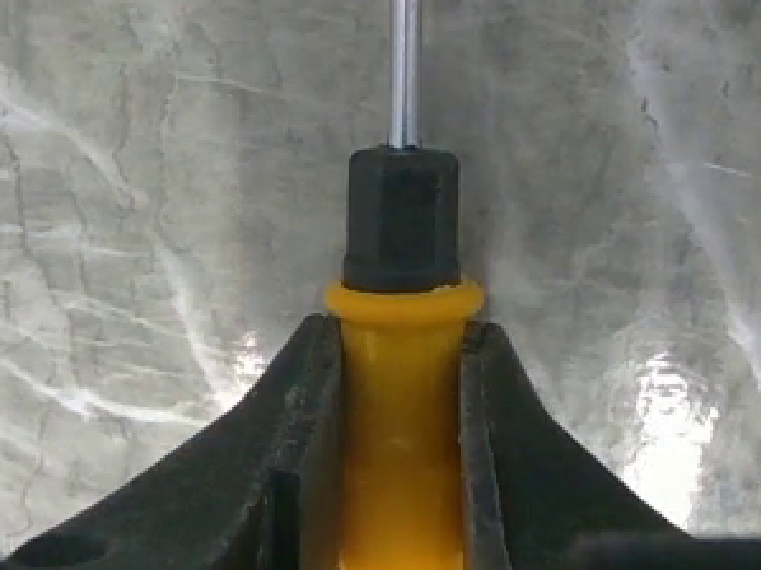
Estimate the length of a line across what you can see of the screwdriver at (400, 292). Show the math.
Actual size ≈ 1.9 cm
Edges: (326, 295), (479, 290)
Size in pixels = √((479 - 326)² + (295 - 290)²) = 153 px
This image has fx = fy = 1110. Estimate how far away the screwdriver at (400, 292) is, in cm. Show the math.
Depth = focal length × actual size / size in pixels = 1110 × 1.9 / 153 = 13.8 cm
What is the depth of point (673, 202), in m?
0.150
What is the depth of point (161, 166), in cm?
14.6
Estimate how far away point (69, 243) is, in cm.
14.9
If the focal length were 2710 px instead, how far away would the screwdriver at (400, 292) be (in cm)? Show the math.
Depth = focal length × actual size / size in pixels = 2710 × 1.9 / 153 = 33.7 cm
